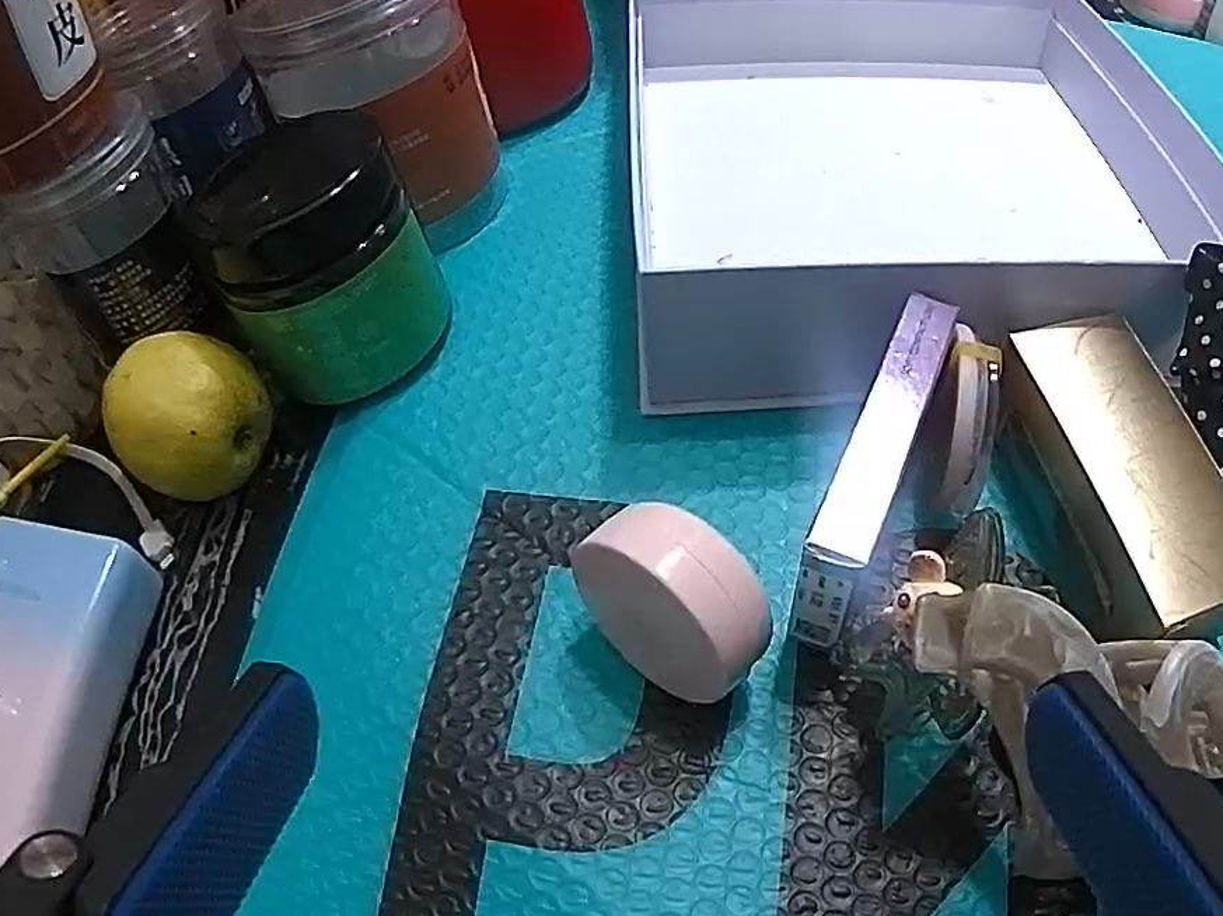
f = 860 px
teleop here, will the round pink case at (x=671, y=618) fit between the pads at 0.071 meters open? Reply YES or NO.
YES
Of the two, the lemon at (x=188, y=412) and the slim lilac carton at (x=879, y=454), which is closest to the camera?
the slim lilac carton
If you stretched a string from the green jar at (x=332, y=272) straight to the black polka-dot scrunchie at (x=1222, y=356), how long would it be? Report lengths in m.
around 0.269 meters
Calculate the distance from the power bank at (x=17, y=709) to the open lilac gift box at (x=893, y=174). Report lengths in m.
around 0.378 meters
